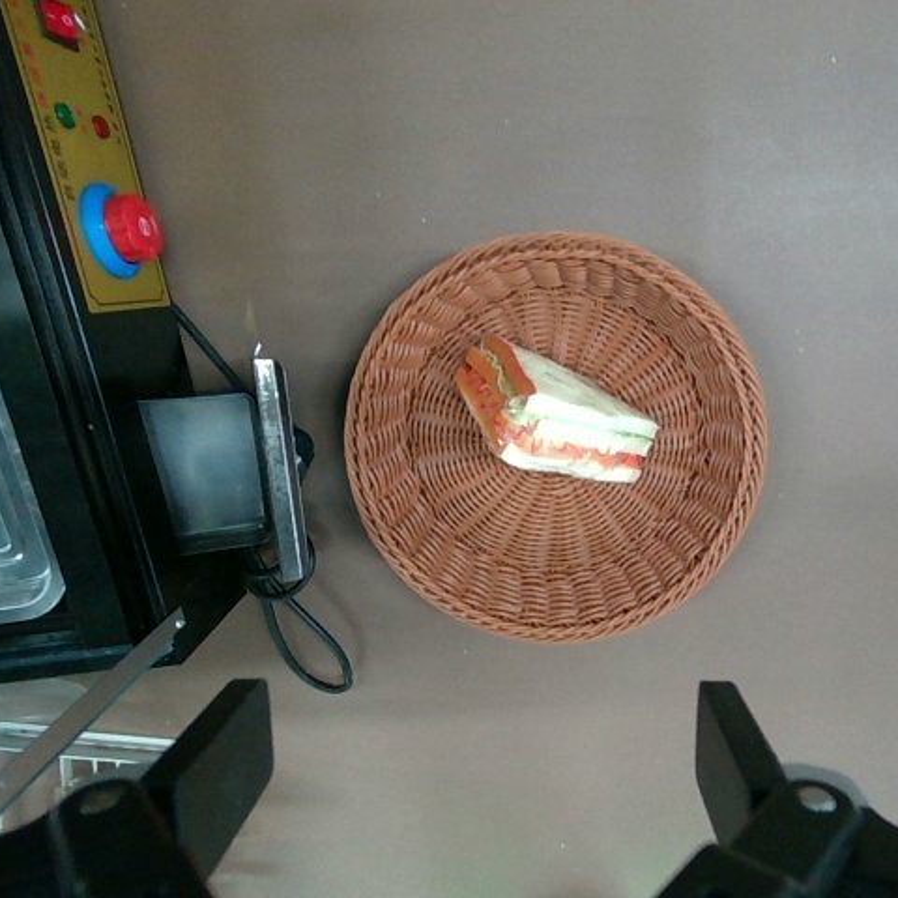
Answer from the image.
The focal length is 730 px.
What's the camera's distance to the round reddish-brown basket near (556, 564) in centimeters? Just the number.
57.1
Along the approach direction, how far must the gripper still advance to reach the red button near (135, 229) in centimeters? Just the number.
32.6
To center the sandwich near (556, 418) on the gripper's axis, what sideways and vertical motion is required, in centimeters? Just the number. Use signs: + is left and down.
[-2.1, -3.1]
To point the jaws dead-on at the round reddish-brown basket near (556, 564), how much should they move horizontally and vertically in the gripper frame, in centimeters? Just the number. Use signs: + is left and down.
[-2.4, 9.7]
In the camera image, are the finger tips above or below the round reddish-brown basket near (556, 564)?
below
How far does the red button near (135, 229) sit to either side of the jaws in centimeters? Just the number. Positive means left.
24.6
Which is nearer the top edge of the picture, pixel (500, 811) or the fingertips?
the fingertips
